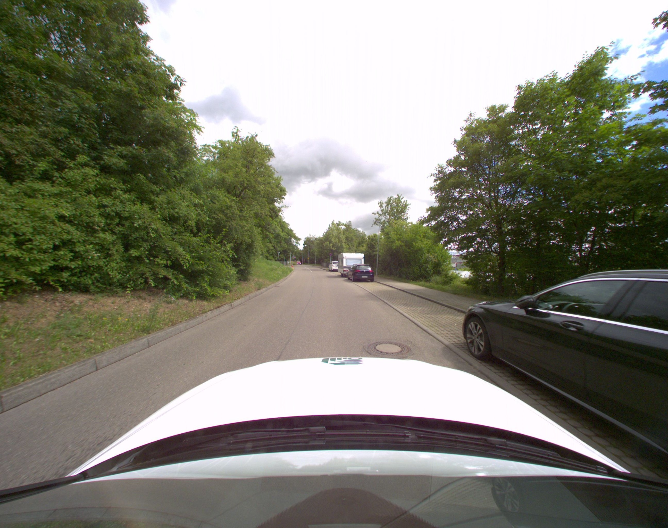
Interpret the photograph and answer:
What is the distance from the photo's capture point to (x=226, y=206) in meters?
9.18

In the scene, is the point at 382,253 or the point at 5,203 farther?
the point at 382,253

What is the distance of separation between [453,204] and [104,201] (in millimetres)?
11218

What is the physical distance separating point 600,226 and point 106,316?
12.5 meters

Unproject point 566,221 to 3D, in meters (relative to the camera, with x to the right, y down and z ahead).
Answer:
(8.05, -1.43, 8.82)

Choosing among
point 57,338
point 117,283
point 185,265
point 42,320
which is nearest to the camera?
point 57,338

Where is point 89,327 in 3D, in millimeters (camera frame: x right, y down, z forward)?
(-4596, 1179, 4607)

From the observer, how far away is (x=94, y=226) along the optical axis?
5596 mm

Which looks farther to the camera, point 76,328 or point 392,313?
point 392,313

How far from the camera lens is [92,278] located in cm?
571

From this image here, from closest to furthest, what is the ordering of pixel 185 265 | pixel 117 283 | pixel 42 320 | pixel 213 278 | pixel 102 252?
pixel 42 320, pixel 102 252, pixel 117 283, pixel 185 265, pixel 213 278

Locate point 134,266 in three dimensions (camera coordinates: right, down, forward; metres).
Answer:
(-5.40, 0.10, 6.60)

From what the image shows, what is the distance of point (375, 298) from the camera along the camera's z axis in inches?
433

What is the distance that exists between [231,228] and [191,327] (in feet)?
14.6

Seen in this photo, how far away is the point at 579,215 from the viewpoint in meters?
7.06

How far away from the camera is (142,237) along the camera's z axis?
665 centimetres

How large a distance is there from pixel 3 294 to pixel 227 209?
6100mm

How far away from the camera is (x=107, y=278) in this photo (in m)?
5.96

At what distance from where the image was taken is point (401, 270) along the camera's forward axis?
76.7 ft

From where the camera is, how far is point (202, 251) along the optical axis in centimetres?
919

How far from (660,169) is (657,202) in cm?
69

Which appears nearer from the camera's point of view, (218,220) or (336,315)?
(336,315)

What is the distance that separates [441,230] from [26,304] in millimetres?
13423
